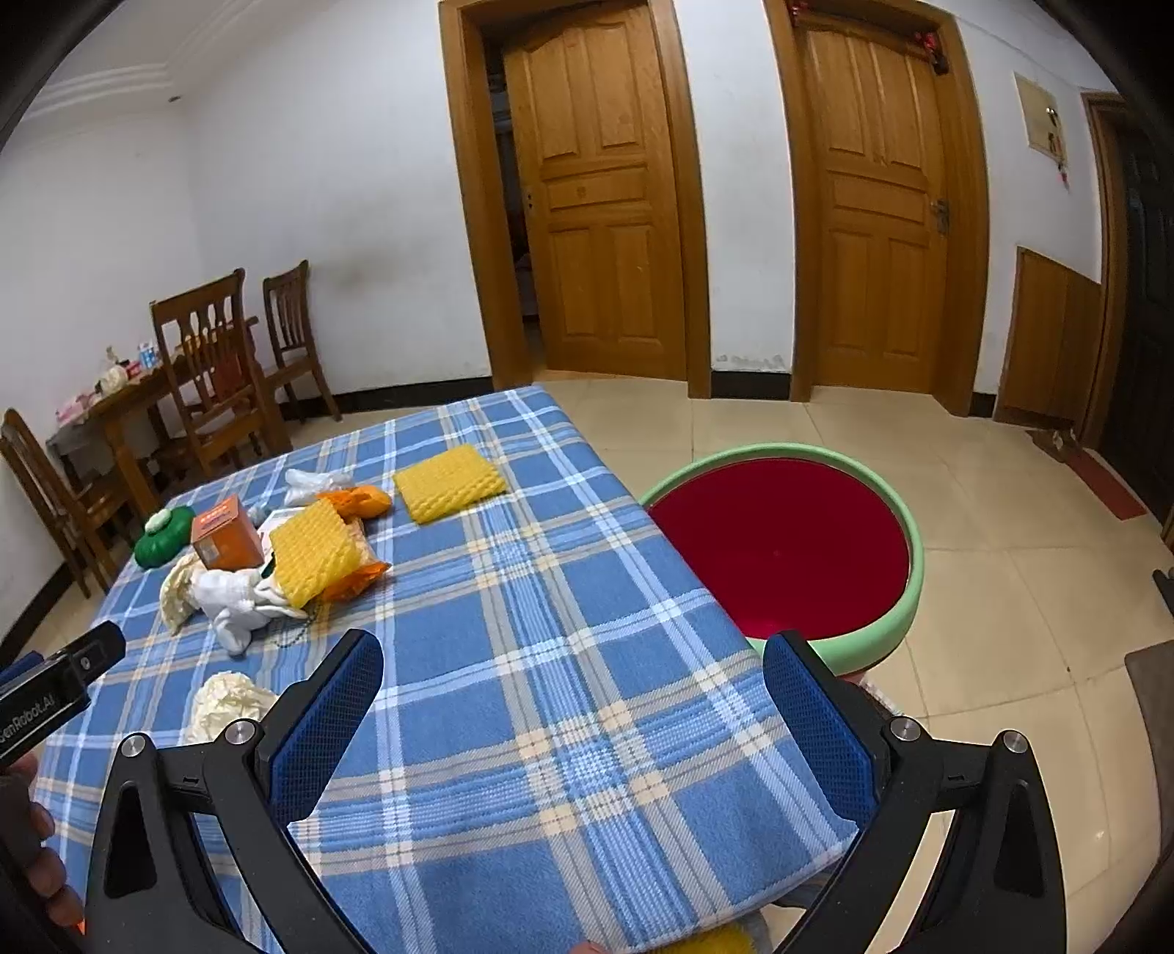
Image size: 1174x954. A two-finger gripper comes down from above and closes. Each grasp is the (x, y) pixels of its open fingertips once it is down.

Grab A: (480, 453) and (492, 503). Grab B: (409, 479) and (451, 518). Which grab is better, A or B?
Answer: B

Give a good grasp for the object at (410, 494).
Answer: [[400, 514], [511, 486]]

